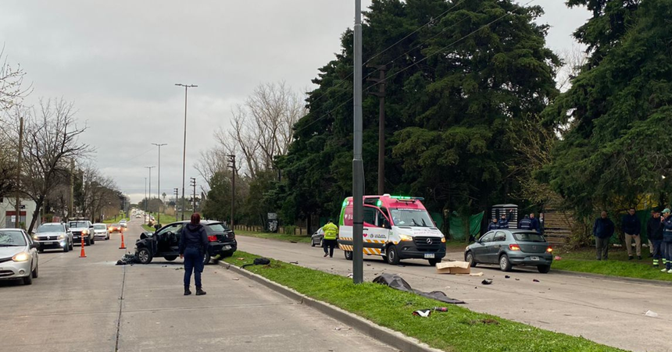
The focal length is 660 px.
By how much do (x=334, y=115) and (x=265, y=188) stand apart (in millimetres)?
28247

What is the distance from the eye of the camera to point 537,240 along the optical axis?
71.5 ft

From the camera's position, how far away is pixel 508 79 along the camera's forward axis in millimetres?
36446

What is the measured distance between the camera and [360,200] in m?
13.7

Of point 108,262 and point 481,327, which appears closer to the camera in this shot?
point 481,327

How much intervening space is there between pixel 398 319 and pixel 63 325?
204 inches

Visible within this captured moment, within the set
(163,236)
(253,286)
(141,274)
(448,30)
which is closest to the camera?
(253,286)

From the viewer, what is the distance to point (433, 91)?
121 ft

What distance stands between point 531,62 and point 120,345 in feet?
99.1

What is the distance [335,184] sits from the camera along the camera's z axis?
157ft

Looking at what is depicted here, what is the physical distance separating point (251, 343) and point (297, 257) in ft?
64.2

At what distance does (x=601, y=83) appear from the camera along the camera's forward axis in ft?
70.4

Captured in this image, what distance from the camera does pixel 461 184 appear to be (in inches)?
1460

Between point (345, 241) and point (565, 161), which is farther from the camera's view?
point (345, 241)

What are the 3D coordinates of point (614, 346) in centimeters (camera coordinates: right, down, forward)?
(323, 198, 766)

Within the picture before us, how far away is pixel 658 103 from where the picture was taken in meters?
20.1

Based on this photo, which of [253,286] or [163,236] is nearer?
[253,286]

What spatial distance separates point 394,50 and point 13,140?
25914mm

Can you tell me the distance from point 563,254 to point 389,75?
18939mm

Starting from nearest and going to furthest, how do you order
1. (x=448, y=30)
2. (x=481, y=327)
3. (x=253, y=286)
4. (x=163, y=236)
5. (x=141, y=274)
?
1. (x=481, y=327)
2. (x=253, y=286)
3. (x=141, y=274)
4. (x=163, y=236)
5. (x=448, y=30)

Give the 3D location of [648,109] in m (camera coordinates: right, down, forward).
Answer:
(9.41, -2.00, 20.17)

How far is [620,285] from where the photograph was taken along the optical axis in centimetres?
1776

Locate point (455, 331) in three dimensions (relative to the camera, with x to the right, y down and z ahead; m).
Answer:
(1.48, 1.94, 8.22)
